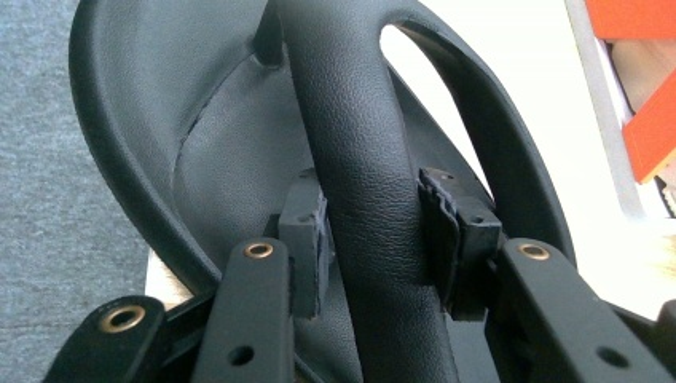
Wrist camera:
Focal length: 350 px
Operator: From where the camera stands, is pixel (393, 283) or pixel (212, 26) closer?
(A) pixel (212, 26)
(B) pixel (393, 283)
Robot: (B)
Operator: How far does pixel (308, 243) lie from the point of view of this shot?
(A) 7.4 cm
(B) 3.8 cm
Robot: (A)
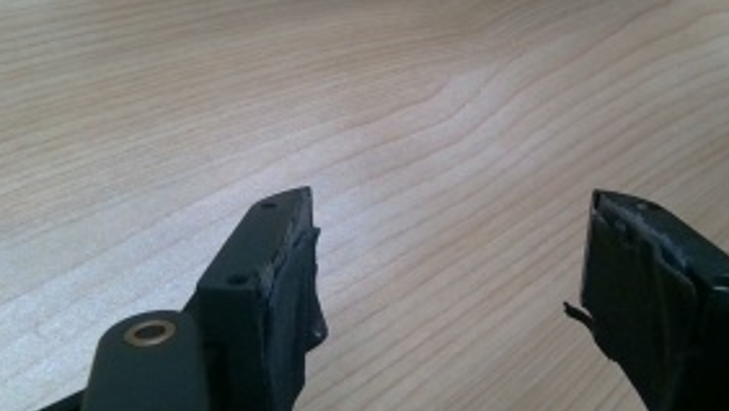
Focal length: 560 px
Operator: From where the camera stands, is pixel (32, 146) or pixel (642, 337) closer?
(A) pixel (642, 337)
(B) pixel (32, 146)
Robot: (A)
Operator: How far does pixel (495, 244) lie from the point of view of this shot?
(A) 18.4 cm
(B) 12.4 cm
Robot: (A)
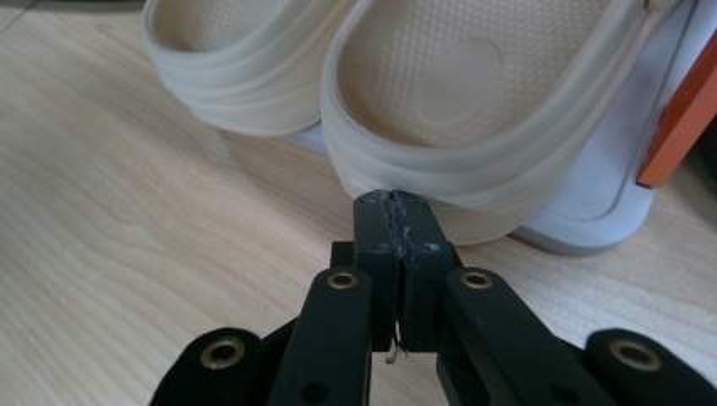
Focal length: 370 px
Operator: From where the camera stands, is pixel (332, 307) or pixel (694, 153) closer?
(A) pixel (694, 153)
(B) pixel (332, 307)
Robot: (B)
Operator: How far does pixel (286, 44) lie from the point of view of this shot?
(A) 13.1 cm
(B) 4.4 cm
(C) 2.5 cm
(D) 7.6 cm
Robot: (A)
